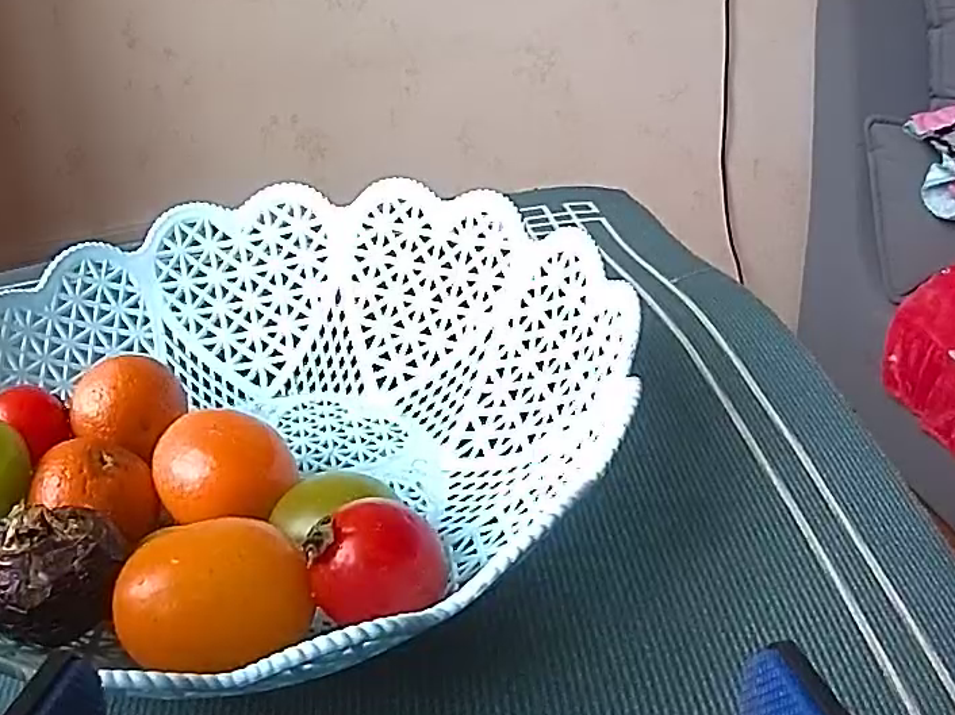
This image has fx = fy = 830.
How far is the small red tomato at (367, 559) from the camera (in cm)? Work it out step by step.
Real size ~ 2.7 cm
Endpoints: (310, 572), (439, 543)
Apparent size = sqrt((439 - 310)**2 + (572 - 543)**2) = 132 px
Distance from the camera = focal length * real size / apparent size = 830 * 2.7 / 132 = 17.0 cm
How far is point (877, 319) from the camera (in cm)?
136.2
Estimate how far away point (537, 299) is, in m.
0.254
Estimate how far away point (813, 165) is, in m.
1.468
